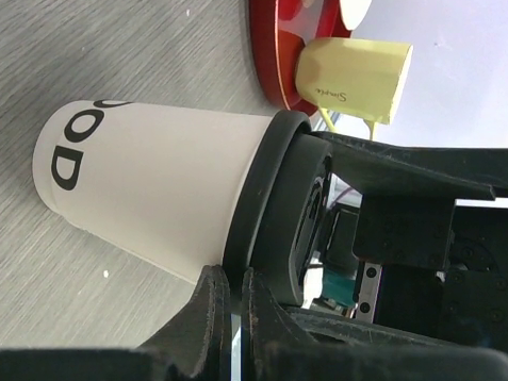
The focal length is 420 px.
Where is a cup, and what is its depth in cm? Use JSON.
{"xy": [355, 77], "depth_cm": 42.4}
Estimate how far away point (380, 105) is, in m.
0.424
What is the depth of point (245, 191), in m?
0.140
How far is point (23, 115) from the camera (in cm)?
17.9
